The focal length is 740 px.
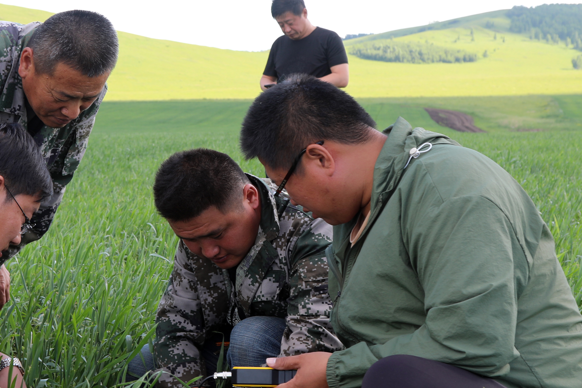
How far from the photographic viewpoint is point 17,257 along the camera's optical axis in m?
4.55

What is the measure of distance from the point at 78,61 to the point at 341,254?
4.10ft

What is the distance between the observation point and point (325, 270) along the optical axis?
2.85m

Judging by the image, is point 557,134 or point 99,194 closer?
point 99,194

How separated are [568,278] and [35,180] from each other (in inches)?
131

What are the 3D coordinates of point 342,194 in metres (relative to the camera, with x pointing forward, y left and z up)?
(2.43, -0.16, 0.00)

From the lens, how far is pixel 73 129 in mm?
3501

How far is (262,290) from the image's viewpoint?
3.11 m

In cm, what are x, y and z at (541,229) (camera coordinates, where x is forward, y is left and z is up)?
(236, -73, -11)

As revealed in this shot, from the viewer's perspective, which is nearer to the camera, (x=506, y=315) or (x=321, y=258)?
(x=506, y=315)

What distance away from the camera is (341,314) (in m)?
2.42

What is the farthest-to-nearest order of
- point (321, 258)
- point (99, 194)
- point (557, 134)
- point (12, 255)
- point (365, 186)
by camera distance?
point (557, 134)
point (99, 194)
point (12, 255)
point (321, 258)
point (365, 186)

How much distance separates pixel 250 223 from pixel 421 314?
2.97 feet

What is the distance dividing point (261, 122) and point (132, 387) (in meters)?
0.94

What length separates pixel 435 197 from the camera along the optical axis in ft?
7.11

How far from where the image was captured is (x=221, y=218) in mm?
2857

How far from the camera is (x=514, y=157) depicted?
42.0 ft

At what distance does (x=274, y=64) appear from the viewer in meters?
7.58

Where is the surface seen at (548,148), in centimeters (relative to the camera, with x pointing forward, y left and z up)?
(1569, -492, 84)

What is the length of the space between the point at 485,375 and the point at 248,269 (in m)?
1.21

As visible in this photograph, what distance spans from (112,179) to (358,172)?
27.5 ft

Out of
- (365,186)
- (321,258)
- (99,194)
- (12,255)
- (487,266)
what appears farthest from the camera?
(99,194)

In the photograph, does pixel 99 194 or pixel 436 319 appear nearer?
pixel 436 319
